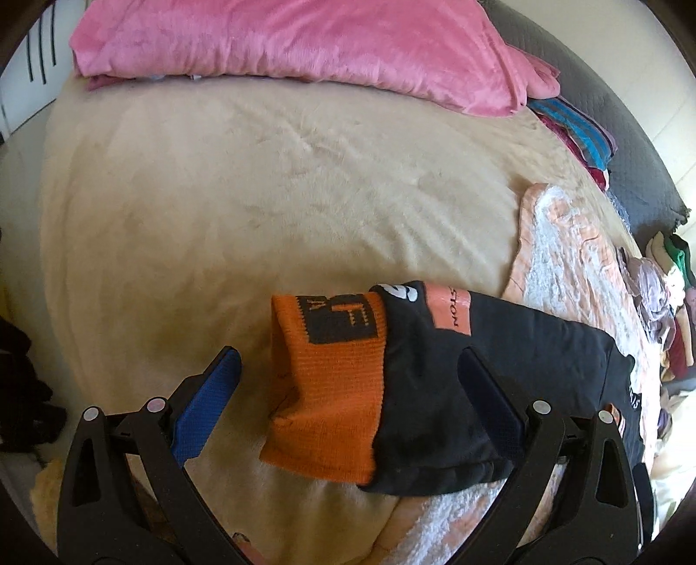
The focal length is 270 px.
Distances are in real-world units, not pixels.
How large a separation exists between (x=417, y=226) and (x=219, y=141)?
0.175m

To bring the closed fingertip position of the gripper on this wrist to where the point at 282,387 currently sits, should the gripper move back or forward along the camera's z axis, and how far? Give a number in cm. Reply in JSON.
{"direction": "back", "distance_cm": 3.5}

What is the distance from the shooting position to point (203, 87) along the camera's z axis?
21.4 centimetres

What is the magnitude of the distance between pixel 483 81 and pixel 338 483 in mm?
597

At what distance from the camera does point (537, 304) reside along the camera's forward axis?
0.681ft

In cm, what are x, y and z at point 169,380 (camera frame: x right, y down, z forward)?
(-8.6, 5.0, 10.1)

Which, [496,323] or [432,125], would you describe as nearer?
[496,323]

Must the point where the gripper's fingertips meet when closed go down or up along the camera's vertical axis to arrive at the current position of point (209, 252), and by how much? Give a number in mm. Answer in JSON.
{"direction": "up", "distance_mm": 49}

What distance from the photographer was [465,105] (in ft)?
1.281

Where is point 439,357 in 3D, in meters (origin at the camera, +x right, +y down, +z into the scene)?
(0.048, 0.041, 0.129)

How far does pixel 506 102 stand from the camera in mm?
493

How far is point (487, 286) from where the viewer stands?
7.73 inches

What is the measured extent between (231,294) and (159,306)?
0.041m

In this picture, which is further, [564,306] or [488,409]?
[564,306]

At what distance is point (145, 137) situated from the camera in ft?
0.521

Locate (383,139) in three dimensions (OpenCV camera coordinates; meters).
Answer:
(0.038, -0.145, 0.254)

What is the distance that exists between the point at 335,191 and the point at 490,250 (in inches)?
5.79

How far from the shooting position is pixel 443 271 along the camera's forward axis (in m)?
0.186

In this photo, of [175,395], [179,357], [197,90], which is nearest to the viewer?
[175,395]

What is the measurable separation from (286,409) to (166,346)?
0.237 feet

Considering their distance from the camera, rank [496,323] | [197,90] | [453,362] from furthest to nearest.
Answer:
[197,90]
[496,323]
[453,362]

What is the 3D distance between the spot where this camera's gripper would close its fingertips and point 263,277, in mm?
59

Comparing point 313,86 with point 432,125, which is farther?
point 432,125

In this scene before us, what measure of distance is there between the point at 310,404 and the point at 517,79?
866 millimetres

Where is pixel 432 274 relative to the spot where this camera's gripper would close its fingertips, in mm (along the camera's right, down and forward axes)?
(60, -37, 51)

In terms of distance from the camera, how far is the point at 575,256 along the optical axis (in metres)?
0.300

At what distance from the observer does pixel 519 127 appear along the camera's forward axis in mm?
588
